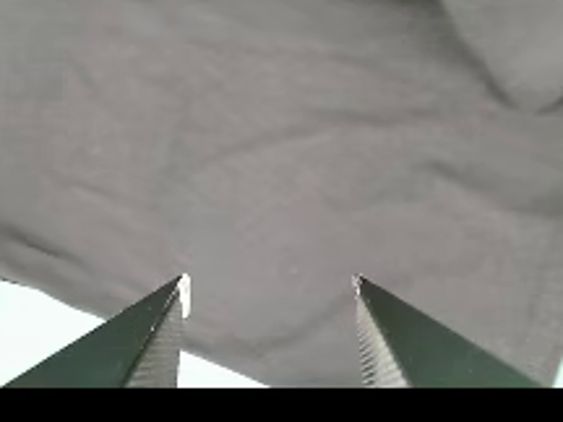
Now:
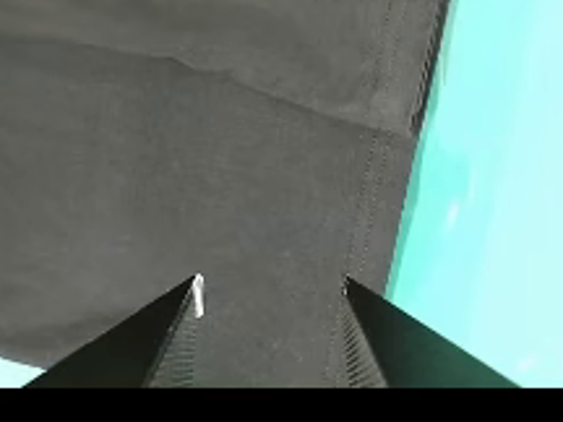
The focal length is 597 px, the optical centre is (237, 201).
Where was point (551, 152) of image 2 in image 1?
out of view
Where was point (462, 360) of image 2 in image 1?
on the gripper
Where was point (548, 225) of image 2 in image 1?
out of view
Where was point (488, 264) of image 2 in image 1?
out of view
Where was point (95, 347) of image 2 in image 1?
on the gripper
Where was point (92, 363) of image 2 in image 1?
on the gripper
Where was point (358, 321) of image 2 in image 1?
on the gripper
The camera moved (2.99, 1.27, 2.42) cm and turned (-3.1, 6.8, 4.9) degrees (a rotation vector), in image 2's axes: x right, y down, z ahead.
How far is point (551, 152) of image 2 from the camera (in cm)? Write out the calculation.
In image 1: out of view, so can't triangulate
Estimated depth: about 28.1 cm
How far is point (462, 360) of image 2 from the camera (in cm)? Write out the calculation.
In image 1: it moves with the camera, so can't triangulate
Estimated depth: about 11.7 cm
